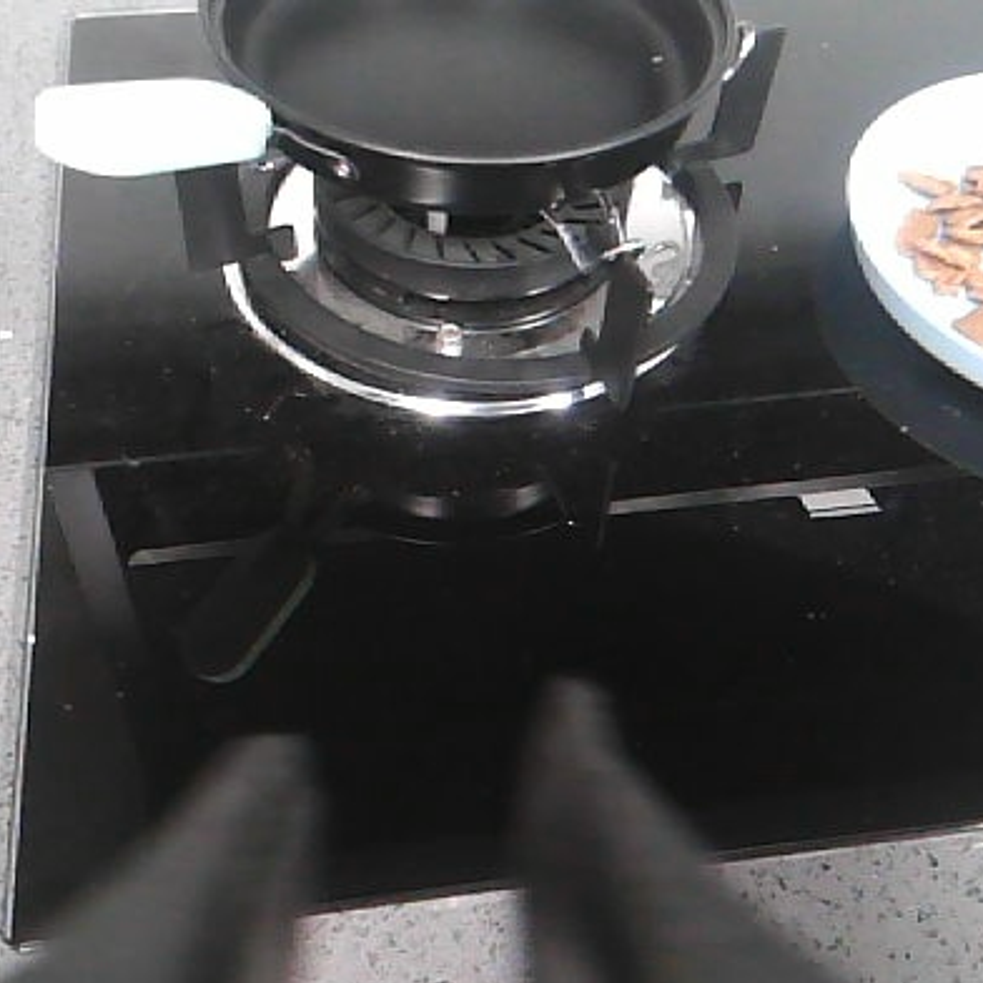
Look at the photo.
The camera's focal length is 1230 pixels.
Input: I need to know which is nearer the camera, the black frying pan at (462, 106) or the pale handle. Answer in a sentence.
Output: I'd say the pale handle.
